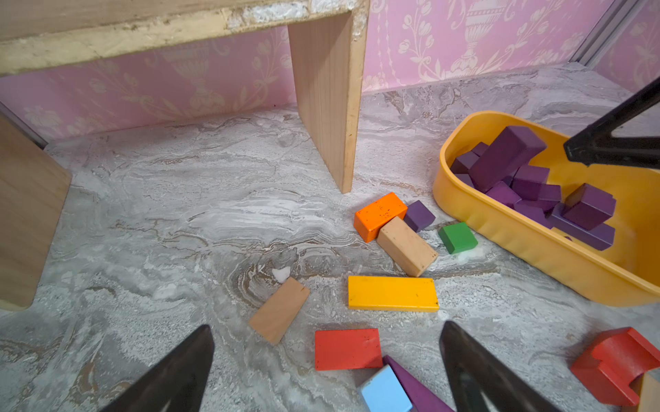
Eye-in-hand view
Shifting the green block at <458, 237> onto where the light-blue block at <384, 394> is means going, along the camera's axes, 10.9 cm left, 10.2 cm down and 9.2 cm back.
As seen in the photo, from the gripper the orange block at <379, 214> is off to the right.
In this shot, the vertical image direction of the light-blue block at <384, 394> with respect to the yellow bar at <393, 293> is down.
Vertical direction in the photo, the green block at <458, 237> to the red block at <348, 349>: down.
The gripper backs away from the yellow bar at <393, 293> by moving to the left.
Along the image's vertical axis, the yellow bar at <393, 293> is displaced from the orange block at <379, 214> in this direction: down.
Moving the red block at <348, 349> over to the green block at <458, 237> requires a horizontal shift in the frame to the right.
